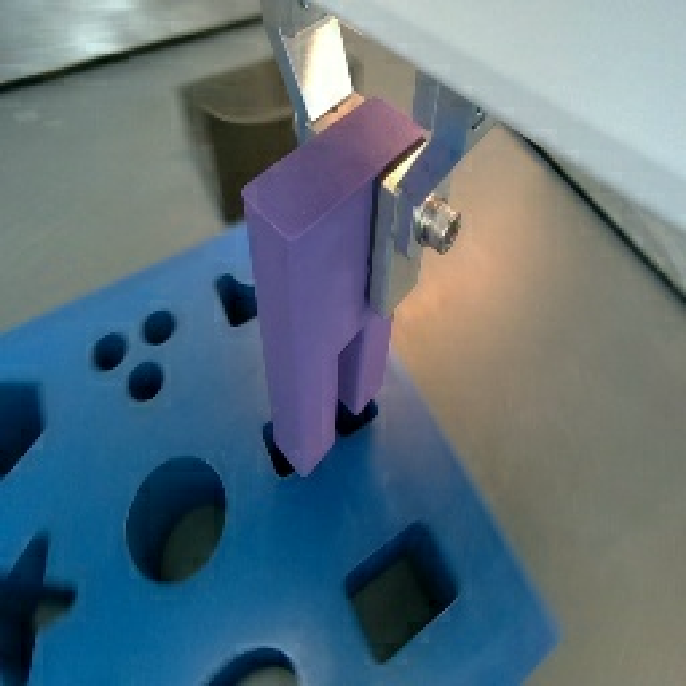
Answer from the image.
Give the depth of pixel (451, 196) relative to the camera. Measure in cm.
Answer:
About 36.1 centimeters
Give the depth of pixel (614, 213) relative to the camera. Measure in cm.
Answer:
About 34.9 centimeters
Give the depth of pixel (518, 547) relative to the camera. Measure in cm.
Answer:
About 23.1 centimeters
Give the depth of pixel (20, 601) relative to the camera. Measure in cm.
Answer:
About 17.2 centimeters
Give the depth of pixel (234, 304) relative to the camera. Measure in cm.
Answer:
About 26.0 centimeters
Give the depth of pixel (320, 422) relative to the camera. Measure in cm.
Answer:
About 16.6 centimeters
